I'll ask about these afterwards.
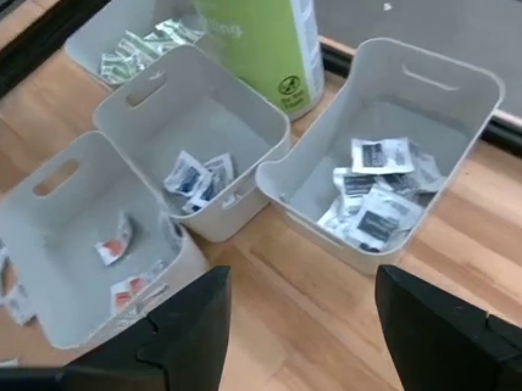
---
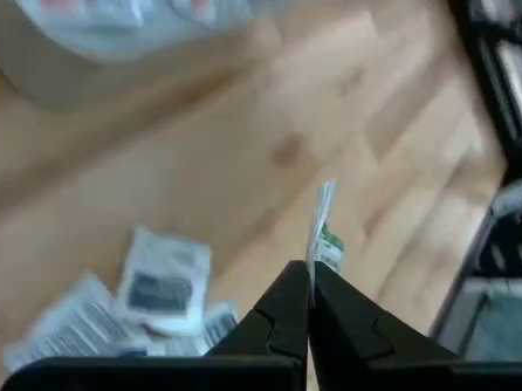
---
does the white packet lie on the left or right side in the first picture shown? right
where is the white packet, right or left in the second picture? left
